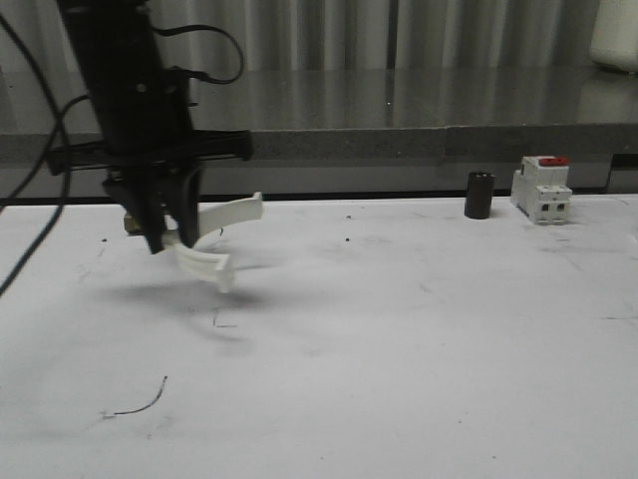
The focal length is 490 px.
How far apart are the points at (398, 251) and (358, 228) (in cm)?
7.4
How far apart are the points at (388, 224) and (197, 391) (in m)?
0.326
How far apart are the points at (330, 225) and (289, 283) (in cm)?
14.5
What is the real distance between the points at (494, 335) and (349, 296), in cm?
12.6
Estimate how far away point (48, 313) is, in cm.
42.4
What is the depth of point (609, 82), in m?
1.063
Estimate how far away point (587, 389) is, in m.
0.331
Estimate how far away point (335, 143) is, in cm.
62.2
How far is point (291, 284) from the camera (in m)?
0.463
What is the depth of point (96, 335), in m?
0.394
